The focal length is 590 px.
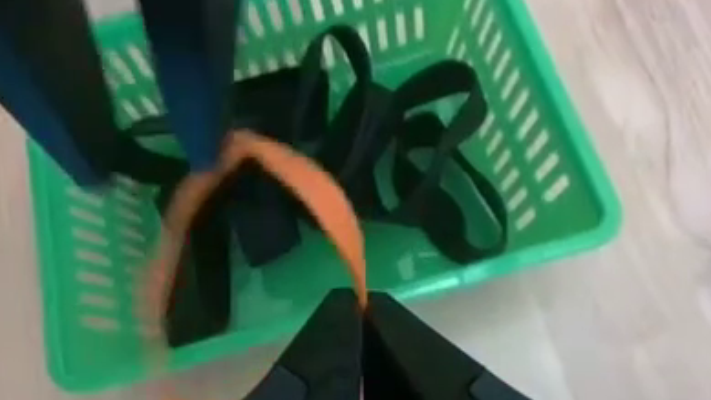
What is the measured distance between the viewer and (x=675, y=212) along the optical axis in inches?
8.05

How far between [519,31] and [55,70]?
123 mm

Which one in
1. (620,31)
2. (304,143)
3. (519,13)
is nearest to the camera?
(519,13)

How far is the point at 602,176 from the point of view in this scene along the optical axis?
151 millimetres

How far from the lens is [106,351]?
0.167 metres

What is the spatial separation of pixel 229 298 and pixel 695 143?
169 mm

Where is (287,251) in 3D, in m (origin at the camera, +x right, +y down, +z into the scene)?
(-0.023, 0.017, 0.194)

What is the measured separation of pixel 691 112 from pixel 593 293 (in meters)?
0.075

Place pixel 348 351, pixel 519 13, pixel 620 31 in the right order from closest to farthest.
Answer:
pixel 348 351
pixel 519 13
pixel 620 31

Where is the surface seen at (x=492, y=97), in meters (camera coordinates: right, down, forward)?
(0.043, -0.033, 0.193)

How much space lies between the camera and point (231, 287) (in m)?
0.206

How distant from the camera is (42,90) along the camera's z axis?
0.295 feet

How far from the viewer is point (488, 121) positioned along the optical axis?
0.654 ft

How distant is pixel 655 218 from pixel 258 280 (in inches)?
5.34

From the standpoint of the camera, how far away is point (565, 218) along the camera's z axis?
0.545 feet

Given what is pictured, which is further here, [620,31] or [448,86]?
[620,31]

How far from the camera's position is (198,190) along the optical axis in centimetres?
19.8

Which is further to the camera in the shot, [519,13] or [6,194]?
[6,194]

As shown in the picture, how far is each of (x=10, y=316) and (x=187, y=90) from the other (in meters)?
0.175

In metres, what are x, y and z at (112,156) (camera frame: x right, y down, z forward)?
(-0.045, -0.008, 0.107)

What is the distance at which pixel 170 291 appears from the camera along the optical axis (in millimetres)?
194

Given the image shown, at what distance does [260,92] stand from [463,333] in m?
0.107
